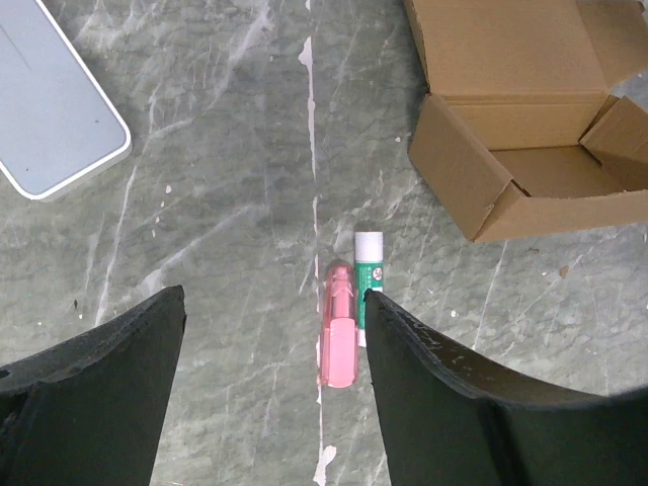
> What distance is point x=502, y=354 from the camera at?
(A) 75.7cm (B) 37.7cm (C) 305.4cm (D) 152.1cm
(B)
> Please compare point x=506, y=65 and point x=235, y=355 and say which is nearer to the camera.
(A) point x=235, y=355 (B) point x=506, y=65
(A)
> In the actual world, point x=235, y=355 is how far from point x=502, y=354?
(A) 44.5cm (B) 22.7cm (C) 87.4cm (D) 11.5cm
(B)
> Give the depth of point x=46, y=392 relative to the camera.
(A) 12.6cm (B) 8.9cm (C) 6.3cm (D) 17.9cm
(C)
> Would point x=55, y=135 be farther from the viewpoint than point x=578, y=88?
(A) No (B) Yes
(A)
> Depth of point x=611, y=149 from the viewer?
(A) 19.6cm (B) 10.4cm (C) 68.9cm (D) 36.7cm
(D)
> Can you estimate how far point x=506, y=65 is from point x=578, y=88?
(A) 3.2cm (B) 6.6cm
(B)
> how far between point x=55, y=135 and point x=611, y=149
(A) 40.4cm (B) 21.7cm
(A)
